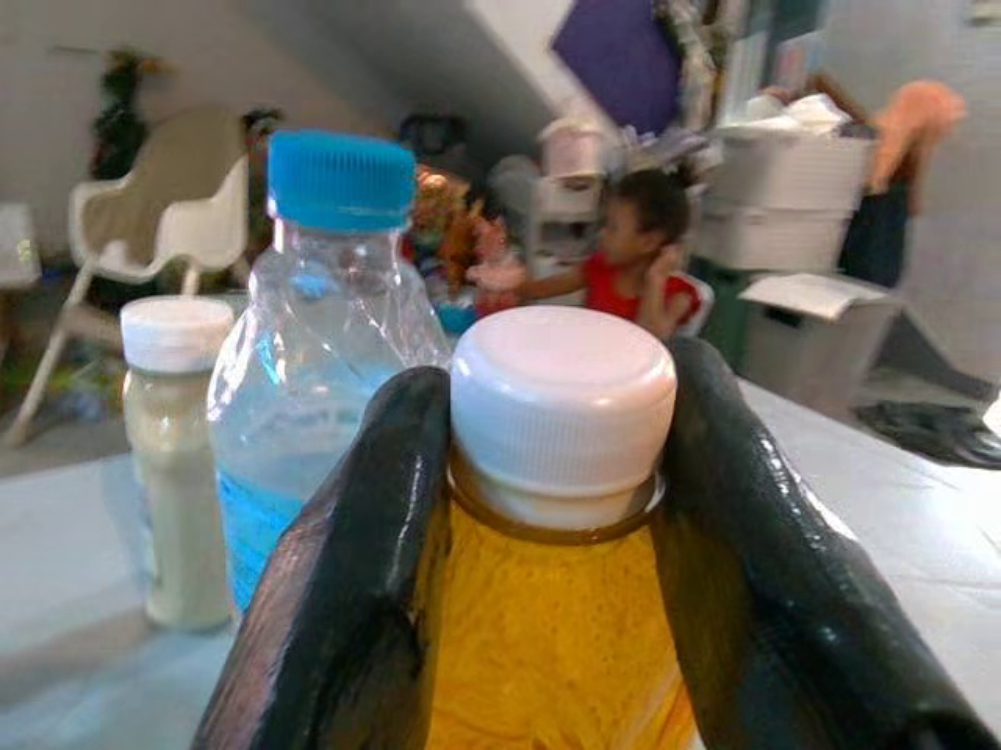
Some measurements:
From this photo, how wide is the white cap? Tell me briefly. Best guess: 27 millimeters.
